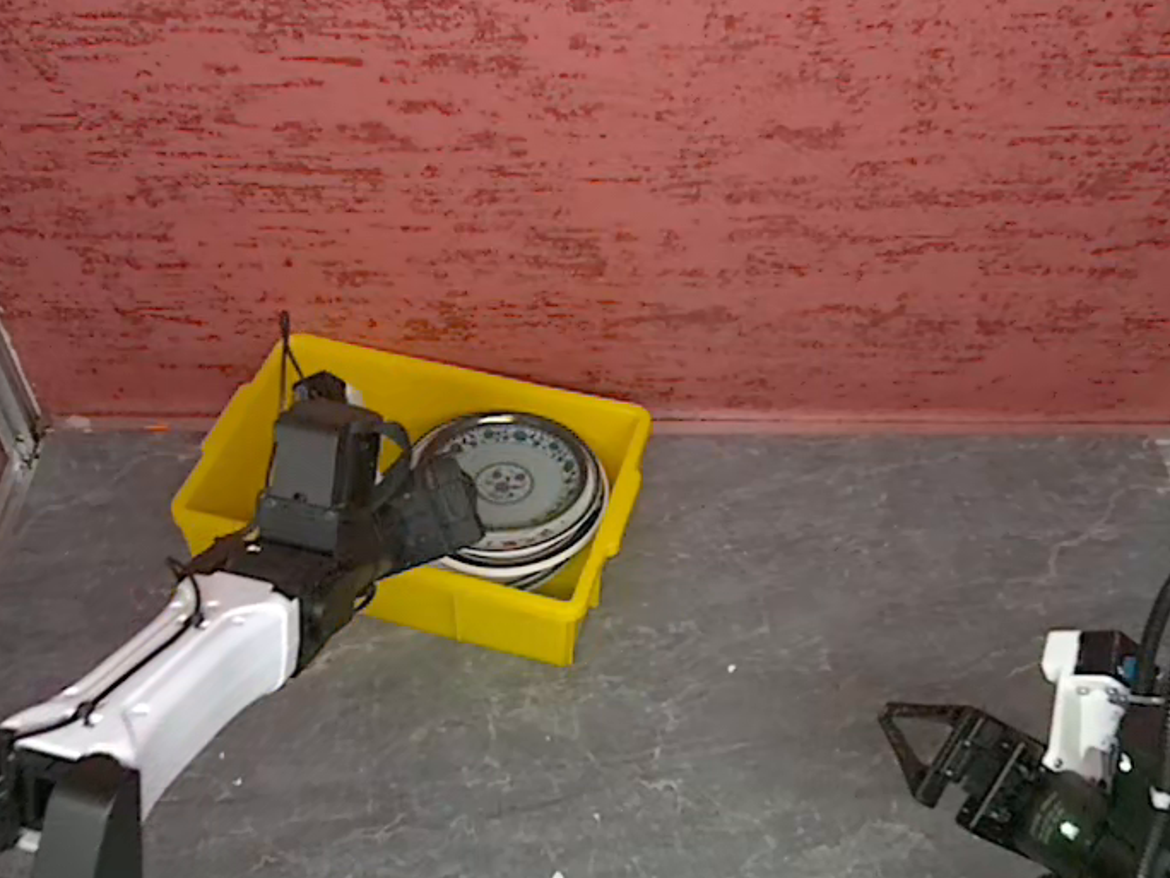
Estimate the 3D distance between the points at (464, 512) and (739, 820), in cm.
33.4
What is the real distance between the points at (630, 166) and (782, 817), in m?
0.553
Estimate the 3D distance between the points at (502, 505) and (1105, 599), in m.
0.552
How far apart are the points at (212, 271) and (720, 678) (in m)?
0.591
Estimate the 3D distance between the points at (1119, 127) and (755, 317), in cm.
34.2
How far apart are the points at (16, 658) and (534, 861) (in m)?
0.486
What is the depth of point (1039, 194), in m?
1.074
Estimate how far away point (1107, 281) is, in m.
1.152
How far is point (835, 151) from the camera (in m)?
1.038
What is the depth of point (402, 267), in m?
1.128
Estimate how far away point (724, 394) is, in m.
1.258
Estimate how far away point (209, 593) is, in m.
0.653
